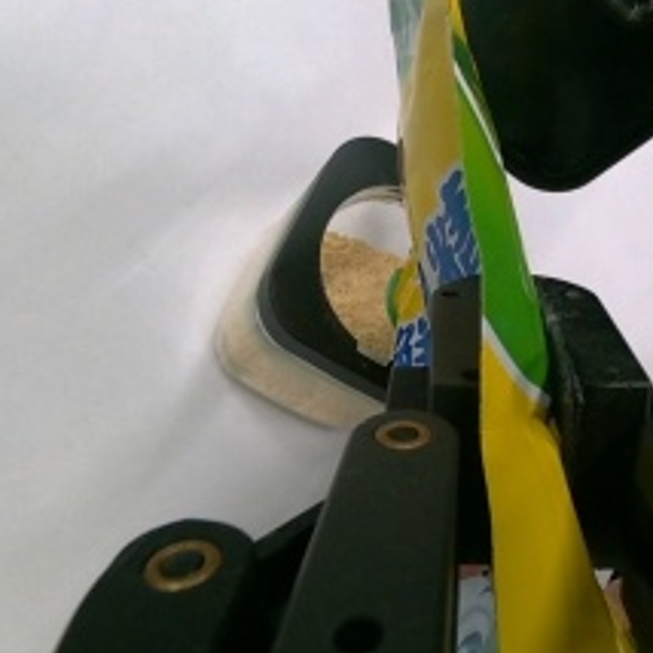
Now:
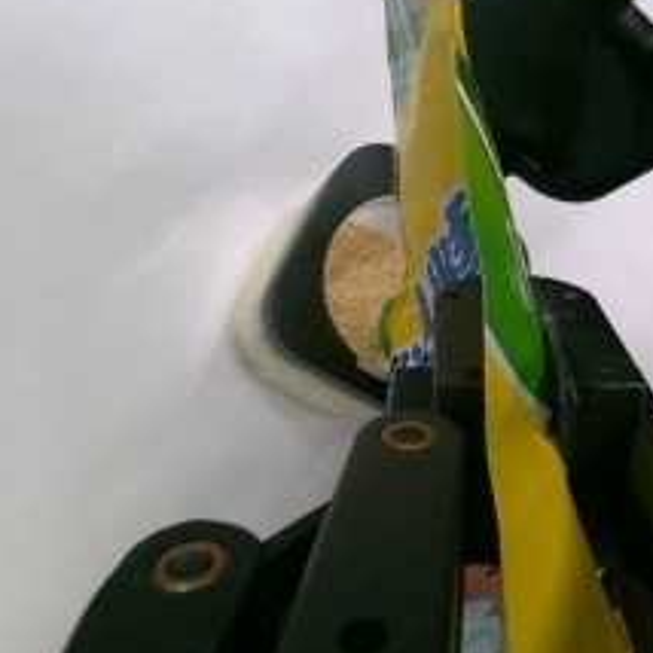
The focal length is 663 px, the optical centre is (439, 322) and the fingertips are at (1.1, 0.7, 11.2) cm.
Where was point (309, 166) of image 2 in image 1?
[290, 181]
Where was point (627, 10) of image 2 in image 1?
out of view
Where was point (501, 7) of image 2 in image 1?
out of view
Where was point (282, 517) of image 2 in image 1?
[274, 518]
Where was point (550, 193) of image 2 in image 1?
[535, 184]
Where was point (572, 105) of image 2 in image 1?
[557, 86]
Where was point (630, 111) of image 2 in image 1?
[613, 88]
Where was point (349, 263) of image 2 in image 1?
[336, 272]
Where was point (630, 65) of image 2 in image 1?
[612, 39]
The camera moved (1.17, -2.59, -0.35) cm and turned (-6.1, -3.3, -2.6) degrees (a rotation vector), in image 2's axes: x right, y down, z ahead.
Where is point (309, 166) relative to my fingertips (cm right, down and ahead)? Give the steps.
Same point in image 1: (290, 181)
Lens distortion: small
Corrected for the turn = (290, 181) rotated by (6.1, 3.3, 2.6) degrees = (334, 101)
Disparity in y = 101 − 166 = -65 px
Pixels from centre = 101 − 322 = -221 px
Depth = (focal length × move down − pixels from centre × move ahead) / disparity = (663 × (-2.59) − (-221) × (-0.35)) / (-65) = (-1717.17 − 77.35) / (-65) = -1794.52 / (-65) = 27.6 cm
Right of the camera = (x − centre x) × depth / focal length = (309 − 439) × 27.6 / 663 = -5.4 cm
Down from the camera = (y − centre y) × depth / focal length = (166 − 322) × 27.6 / 663 = -6.5 cm
Offset = (right, down, depth) − fingertips = (-5.4, -6.5, 27.6) − (1.1, 0.7, 11.2) = (-6.5, -7.2, 16.4) cm
If I closed now, would that point be between the fingertips? no
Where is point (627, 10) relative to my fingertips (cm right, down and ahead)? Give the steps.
Same point in image 1: out of view, so can't triangulate
Depth by eye ≈ 15.9 cm
Right of the camera = (x − centre x) × depth / focal length = (627 − 439) × 15.9 / 663 = 4.5 cm
Down from the camera = (y − centre y) × depth / focal length = (10 − 322) × 15.9 / 663 = -7.5 cm
Offset = (right, down, depth) − fingertips = (4.5, -7.5, 15.9) − (1.1, 0.7, 11.2) = (3.4, -8.2, 4.7) cm
If I closed now, would that point be between the fingertips? no
